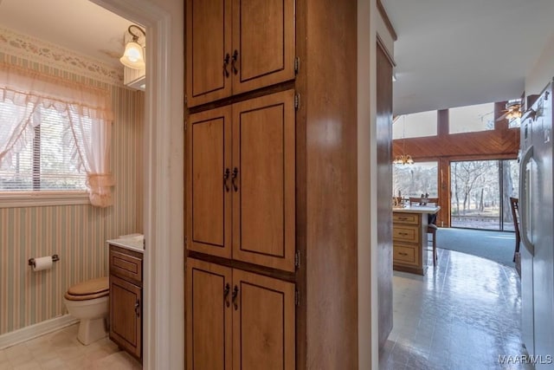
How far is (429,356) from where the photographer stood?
6.51ft

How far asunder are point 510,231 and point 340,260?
9296mm

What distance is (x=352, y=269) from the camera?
4.64ft

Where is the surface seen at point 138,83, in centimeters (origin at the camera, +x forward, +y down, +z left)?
(228, -86, 118)

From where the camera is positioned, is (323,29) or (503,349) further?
(503,349)

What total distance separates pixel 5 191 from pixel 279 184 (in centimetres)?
243

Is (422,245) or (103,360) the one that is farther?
(422,245)

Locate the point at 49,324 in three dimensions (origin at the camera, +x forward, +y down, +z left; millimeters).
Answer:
(2369, 1229, 2005)

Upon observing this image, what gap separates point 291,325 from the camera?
1.08 metres

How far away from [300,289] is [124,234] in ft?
8.28

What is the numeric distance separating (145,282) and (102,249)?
164 centimetres

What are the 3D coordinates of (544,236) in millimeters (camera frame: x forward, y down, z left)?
(1532, 296, -1529)

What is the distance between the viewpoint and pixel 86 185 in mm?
2600

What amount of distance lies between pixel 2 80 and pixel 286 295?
2.74m

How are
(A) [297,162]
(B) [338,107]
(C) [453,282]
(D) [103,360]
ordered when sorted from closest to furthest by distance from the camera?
(A) [297,162] → (B) [338,107] → (D) [103,360] → (C) [453,282]

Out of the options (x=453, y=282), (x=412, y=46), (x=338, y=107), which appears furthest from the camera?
(x=453, y=282)

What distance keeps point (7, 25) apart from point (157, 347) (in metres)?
2.72

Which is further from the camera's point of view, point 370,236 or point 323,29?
point 370,236

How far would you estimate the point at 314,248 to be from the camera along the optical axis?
1.09 m

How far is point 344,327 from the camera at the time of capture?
1.33 metres

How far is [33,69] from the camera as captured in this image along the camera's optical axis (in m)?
2.30

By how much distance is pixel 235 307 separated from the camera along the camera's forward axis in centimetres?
126

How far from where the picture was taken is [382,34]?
200cm
